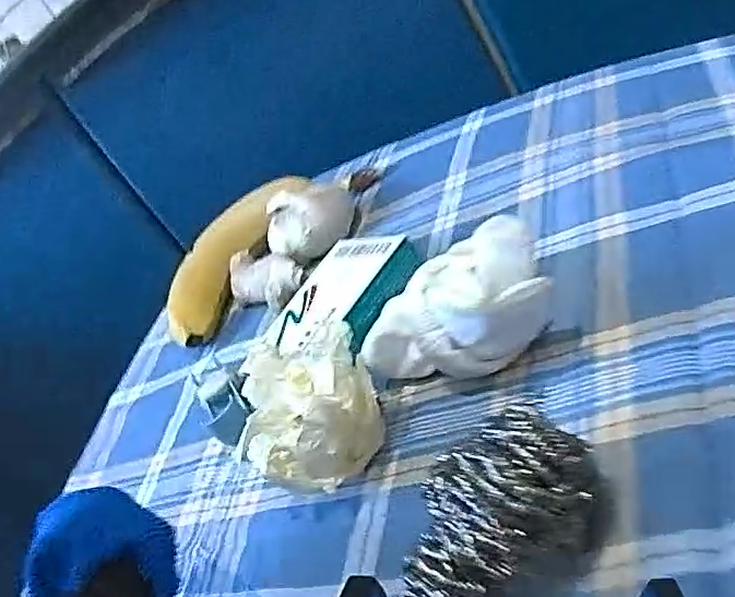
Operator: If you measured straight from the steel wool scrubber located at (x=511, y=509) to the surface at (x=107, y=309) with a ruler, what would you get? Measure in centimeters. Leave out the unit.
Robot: 68.3
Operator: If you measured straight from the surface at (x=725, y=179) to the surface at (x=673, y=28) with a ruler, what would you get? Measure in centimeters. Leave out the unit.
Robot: 45.5
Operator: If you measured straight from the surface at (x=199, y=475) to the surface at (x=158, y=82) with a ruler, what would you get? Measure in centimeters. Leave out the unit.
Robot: 45.1
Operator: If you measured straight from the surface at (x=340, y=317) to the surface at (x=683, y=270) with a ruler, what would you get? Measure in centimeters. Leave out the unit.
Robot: 14.4
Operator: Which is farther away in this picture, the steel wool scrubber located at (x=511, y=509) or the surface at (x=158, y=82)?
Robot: surface at (x=158, y=82)
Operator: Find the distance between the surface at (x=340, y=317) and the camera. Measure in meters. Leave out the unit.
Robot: 0.293
